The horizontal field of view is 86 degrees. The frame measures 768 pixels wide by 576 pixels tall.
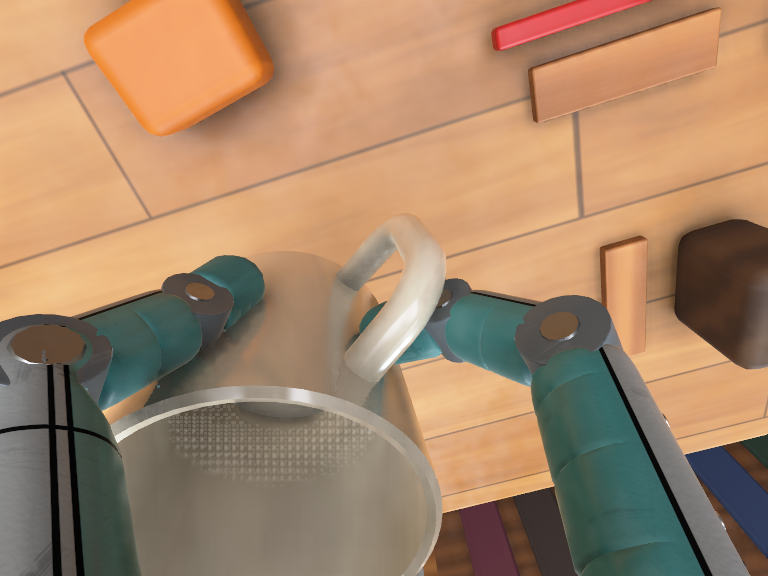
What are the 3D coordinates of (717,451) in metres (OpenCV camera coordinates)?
(0.740, 0.363, 0.907)

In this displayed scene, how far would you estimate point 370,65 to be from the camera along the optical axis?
0.868 feet

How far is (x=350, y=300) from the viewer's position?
14.1 centimetres

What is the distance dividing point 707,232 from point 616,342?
328 mm

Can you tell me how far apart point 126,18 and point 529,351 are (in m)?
0.250

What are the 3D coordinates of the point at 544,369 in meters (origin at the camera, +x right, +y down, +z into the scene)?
(0.029, 0.014, 0.073)

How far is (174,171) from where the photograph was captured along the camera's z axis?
0.288 m

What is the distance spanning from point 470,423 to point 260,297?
360mm

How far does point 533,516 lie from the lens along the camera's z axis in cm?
90.2

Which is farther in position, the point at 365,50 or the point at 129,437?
the point at 365,50

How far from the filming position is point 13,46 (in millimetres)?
248

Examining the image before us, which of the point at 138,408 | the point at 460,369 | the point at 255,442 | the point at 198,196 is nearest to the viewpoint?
the point at 138,408

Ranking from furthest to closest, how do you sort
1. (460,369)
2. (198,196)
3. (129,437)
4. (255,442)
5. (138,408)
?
(460,369), (198,196), (255,442), (129,437), (138,408)

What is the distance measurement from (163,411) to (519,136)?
0.938ft

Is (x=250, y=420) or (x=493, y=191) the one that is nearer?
(x=250, y=420)

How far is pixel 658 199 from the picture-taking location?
32.1cm

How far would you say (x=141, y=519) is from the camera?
0.121 m

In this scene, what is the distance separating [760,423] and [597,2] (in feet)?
1.588

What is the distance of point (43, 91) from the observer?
26.0cm

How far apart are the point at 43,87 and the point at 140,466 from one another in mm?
265

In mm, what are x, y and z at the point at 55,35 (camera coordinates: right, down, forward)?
(-198, -152, 246)

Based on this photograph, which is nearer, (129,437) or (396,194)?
(129,437)

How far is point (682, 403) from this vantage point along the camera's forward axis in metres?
0.432
